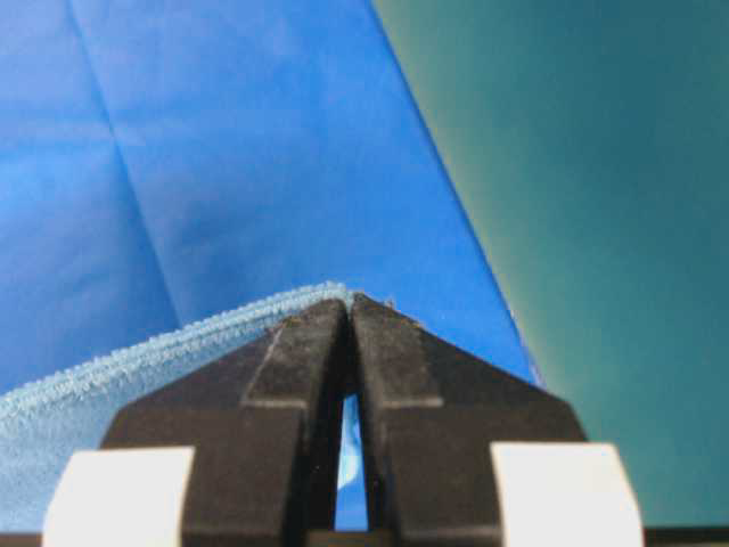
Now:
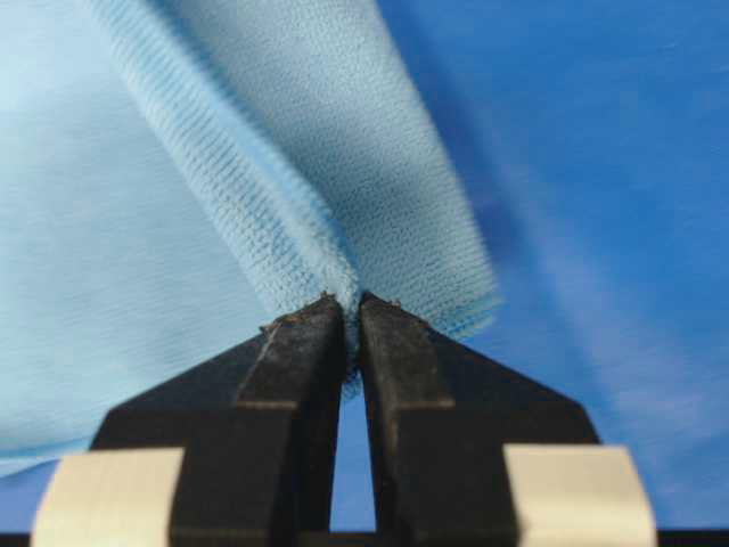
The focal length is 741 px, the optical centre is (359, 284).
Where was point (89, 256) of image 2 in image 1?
out of view
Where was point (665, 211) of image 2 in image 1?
out of view
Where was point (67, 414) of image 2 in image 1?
out of view
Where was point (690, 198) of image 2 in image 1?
out of view
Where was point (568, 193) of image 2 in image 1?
out of view
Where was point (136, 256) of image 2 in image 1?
out of view
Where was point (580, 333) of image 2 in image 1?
out of view
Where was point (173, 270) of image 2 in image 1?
out of view
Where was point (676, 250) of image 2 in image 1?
out of view
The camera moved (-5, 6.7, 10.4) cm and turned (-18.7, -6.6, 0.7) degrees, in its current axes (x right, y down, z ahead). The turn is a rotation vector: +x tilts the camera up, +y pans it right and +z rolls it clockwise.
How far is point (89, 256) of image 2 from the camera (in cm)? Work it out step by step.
In image 1: out of view, so can't triangulate
Depth by eye ≈ 19.7 cm
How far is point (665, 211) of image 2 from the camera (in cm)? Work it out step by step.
In image 1: out of view, so can't triangulate
Depth by eye ≈ 23.7 cm
